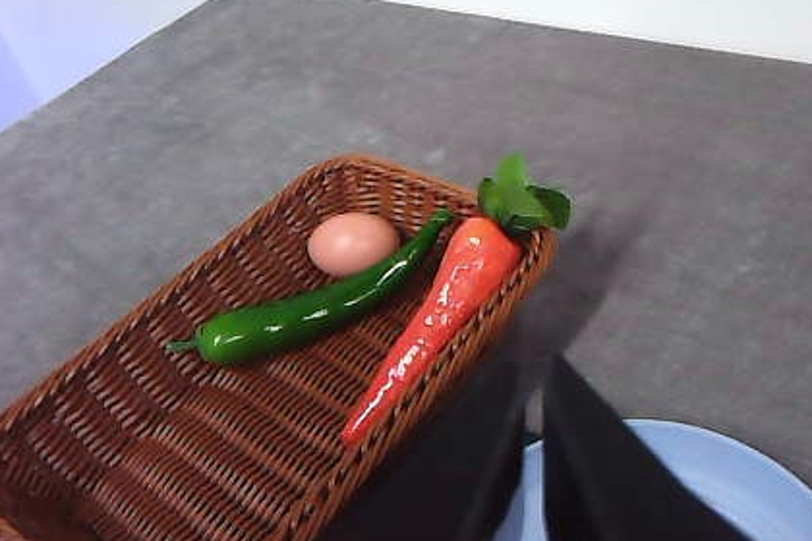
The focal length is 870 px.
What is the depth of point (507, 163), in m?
0.477
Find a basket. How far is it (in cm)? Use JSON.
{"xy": [155, 480], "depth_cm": 46.3}
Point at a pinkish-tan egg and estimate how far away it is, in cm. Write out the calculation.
Location: (352, 242)
Endpoints: (314, 261), (387, 221)
Size in the image = sqrt((387 - 314)^2 + (261 - 221)^2) = 83 px
Real size: about 5.1 cm
Distance = focal length * real size / size in the image = 870 * 5.1 / 83 = 53.5 cm
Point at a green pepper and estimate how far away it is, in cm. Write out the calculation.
Location: (240, 335)
Endpoints: (203, 357), (430, 250)
Size in the image = sqrt((430 - 203)^2 + (357 - 250)^2) = 251 px
Real size: about 13.9 cm
Distance = focal length * real size / size in the image = 870 * 13.9 / 251 = 48.2 cm
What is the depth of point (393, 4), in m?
0.909
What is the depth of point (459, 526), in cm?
7.7
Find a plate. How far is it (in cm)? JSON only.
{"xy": [735, 480], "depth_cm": 40.3}
